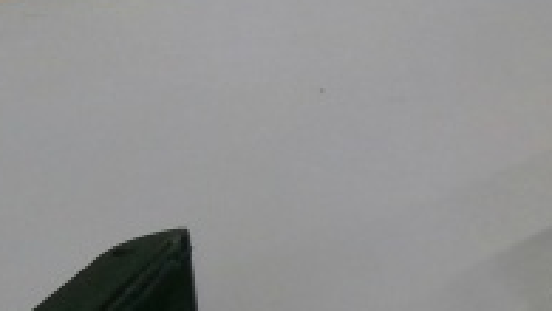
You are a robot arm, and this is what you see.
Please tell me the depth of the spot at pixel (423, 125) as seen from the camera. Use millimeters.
Depth: 298 millimeters.
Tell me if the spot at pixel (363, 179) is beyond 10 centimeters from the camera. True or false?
true
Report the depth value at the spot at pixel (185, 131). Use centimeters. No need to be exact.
Somewhere near 30 centimeters.
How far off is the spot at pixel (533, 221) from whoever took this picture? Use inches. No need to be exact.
Approximately 10 inches.
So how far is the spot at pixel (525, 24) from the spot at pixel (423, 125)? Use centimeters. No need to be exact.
I get 14 centimeters.
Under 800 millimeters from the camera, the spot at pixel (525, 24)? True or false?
true
